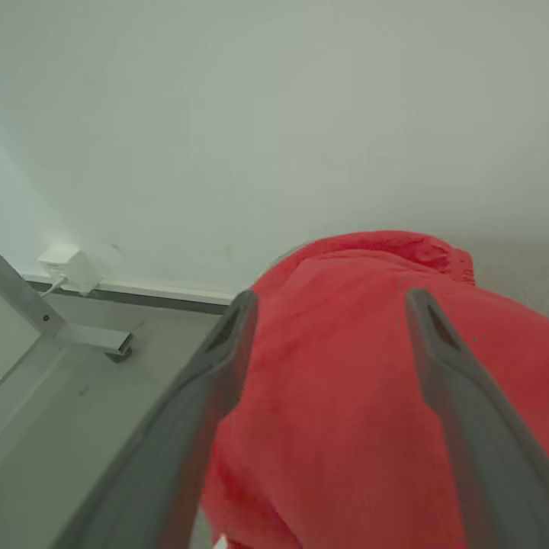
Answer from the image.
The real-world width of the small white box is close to 11.5 centimeters.
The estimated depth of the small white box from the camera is 73.5 centimeters.
